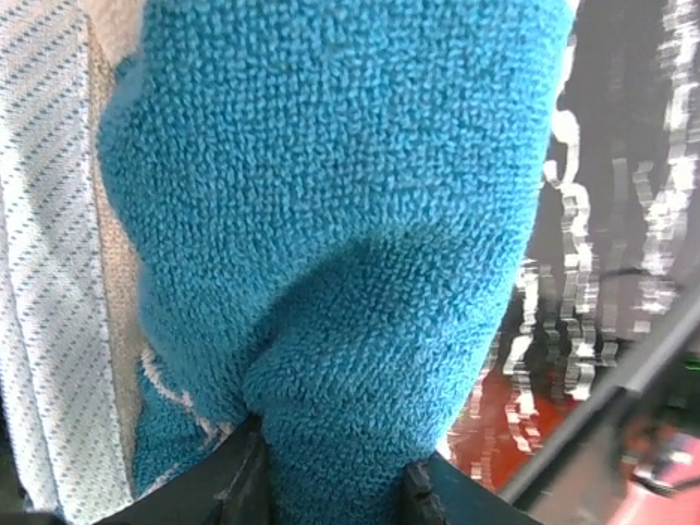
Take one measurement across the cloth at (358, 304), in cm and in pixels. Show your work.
Actual size ≈ 6.7 cm
Edge pixels: (141, 263), (495, 330)
Size in pixels = √((495 - 141)² + (330 - 263)²) = 360 px
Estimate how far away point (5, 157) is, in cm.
12.1
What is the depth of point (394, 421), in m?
0.104
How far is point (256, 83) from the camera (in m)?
0.088
